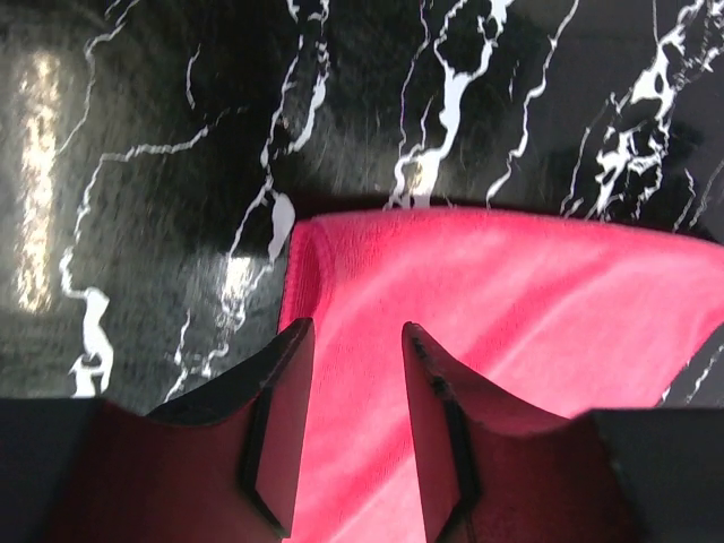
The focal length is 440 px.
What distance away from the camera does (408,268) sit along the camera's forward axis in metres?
0.183

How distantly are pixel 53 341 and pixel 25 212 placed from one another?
0.160ft

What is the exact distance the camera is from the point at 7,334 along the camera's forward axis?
148mm

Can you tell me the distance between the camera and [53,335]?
154 millimetres

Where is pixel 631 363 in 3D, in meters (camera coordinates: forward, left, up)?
(0.285, -0.175, -0.057)

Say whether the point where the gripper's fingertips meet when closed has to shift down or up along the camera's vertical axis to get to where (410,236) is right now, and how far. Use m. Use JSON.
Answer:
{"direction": "up", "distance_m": 0.035}

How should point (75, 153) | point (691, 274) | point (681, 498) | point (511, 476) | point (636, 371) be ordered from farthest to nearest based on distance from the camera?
point (636, 371) > point (691, 274) > point (75, 153) > point (511, 476) > point (681, 498)

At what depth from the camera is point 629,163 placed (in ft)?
0.692

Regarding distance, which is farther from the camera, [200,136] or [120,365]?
[120,365]

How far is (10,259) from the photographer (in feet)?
0.450

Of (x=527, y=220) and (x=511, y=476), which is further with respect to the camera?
(x=527, y=220)

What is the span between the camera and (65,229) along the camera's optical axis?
13.9 cm

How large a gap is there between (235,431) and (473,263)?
15.2 cm

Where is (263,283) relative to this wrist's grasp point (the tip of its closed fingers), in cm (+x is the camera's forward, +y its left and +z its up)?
(2.4, 3.8, 1.6)

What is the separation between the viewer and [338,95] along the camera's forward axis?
14.8 cm

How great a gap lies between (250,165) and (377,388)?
122mm

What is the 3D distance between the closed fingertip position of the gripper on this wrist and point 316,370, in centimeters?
5.5

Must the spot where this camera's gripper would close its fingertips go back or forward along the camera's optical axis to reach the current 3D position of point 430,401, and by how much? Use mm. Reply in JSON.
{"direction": "back", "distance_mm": 59}

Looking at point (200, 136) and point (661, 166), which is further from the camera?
point (661, 166)

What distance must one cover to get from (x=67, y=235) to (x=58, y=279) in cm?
1.7

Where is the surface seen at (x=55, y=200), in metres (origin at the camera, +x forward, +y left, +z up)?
(0.134, 0.094, 0.023)

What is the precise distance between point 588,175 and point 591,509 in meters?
0.203

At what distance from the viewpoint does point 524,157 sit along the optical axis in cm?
18.7

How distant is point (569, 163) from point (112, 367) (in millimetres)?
210

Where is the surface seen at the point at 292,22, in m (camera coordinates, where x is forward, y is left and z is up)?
(0.133, 0.022, 0.077)

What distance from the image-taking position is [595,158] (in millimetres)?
202

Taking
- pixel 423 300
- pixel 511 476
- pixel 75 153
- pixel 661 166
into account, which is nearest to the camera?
pixel 511 476
